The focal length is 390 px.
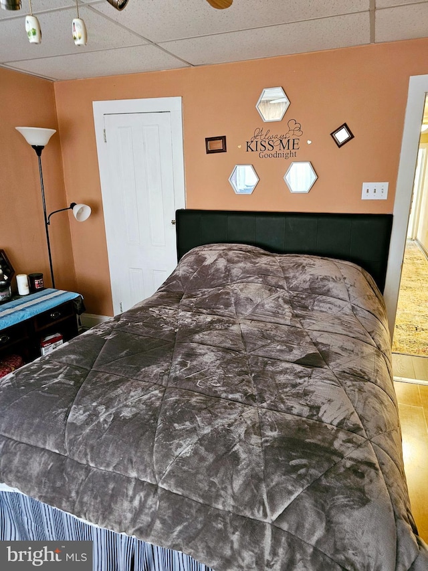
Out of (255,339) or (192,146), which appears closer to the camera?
(255,339)

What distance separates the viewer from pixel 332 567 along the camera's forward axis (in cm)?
92

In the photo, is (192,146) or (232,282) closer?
(232,282)

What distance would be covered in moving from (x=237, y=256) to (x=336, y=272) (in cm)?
64

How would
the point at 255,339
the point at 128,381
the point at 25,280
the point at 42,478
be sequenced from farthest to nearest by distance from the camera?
1. the point at 25,280
2. the point at 255,339
3. the point at 128,381
4. the point at 42,478

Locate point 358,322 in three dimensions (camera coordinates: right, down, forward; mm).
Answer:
(749, 190, 2012)

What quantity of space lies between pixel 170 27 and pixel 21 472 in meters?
2.14

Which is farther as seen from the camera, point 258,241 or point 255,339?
point 258,241

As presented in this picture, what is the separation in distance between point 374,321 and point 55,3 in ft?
7.05

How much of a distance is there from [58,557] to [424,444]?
1858 mm

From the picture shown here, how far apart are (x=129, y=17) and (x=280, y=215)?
4.94ft

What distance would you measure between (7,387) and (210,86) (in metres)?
2.39

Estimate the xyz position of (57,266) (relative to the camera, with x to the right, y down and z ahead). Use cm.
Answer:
(-139, -17, 346)

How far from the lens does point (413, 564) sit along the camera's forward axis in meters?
0.92

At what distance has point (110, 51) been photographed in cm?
241

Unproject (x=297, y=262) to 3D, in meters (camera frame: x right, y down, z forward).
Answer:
(0.52, -0.14, 2.43)

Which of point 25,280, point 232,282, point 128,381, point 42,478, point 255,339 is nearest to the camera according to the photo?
point 42,478

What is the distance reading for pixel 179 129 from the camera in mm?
2971

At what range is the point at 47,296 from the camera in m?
2.88

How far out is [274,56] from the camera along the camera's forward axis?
8.49ft

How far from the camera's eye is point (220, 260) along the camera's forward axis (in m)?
2.58

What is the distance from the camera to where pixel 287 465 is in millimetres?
1076

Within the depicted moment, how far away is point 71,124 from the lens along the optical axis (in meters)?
3.30
